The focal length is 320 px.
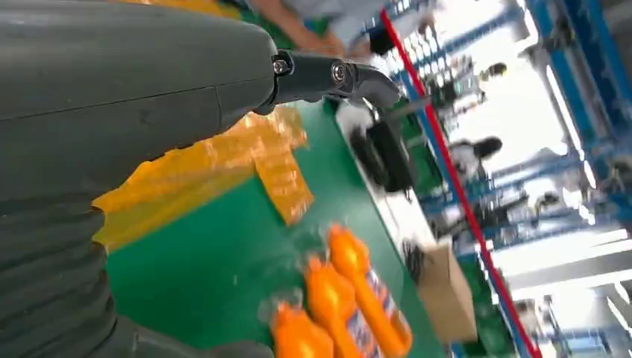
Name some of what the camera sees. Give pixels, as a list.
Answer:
- sheet [224,165]
- bottles [350,299]

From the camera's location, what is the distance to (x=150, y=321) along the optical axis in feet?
0.943

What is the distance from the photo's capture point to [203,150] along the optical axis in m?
0.418
